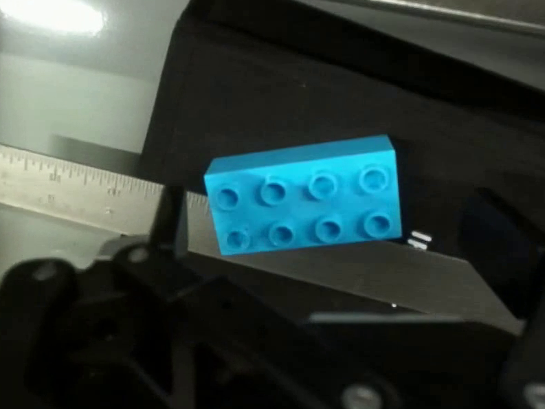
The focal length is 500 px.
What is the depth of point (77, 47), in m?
0.242
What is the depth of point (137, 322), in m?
0.114
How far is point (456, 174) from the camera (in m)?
0.226
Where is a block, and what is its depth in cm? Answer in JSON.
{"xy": [301, 196], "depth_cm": 21.0}
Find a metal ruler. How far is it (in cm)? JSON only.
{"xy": [389, 272], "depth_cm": 24.6}
